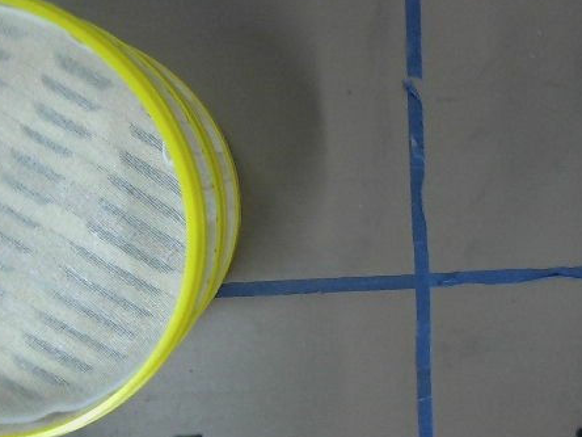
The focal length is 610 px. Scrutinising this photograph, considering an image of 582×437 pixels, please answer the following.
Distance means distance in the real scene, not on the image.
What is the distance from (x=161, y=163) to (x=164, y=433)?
0.211m

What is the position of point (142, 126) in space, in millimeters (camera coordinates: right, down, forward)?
(-75, -47, 318)

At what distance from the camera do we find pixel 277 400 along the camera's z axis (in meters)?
0.423

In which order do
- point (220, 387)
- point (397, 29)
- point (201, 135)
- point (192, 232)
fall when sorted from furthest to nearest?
1. point (220, 387)
2. point (397, 29)
3. point (201, 135)
4. point (192, 232)

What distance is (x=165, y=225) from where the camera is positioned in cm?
32.4

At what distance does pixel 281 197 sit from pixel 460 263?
0.128m

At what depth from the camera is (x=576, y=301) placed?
0.402 metres

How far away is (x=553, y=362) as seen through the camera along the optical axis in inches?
16.06

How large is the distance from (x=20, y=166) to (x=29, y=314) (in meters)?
0.078

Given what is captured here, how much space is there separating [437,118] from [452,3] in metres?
0.073

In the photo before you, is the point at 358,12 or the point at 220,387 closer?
the point at 358,12

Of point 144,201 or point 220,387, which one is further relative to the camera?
point 220,387

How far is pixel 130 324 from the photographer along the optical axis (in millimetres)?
333

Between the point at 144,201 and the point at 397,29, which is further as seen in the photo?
the point at 397,29

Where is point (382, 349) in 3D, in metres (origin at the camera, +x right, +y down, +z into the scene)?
(0.062, 0.090, 0.414)

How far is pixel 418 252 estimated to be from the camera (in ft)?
1.326

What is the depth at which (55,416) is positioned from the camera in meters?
0.327

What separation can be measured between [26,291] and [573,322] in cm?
34.1

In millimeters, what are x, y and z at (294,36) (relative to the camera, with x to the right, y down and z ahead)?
(2, -116, 392)

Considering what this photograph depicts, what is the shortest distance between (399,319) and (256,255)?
10.6cm

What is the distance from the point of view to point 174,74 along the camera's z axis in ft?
1.305

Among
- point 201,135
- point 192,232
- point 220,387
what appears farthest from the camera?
point 220,387

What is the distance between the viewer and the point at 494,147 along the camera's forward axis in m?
0.392
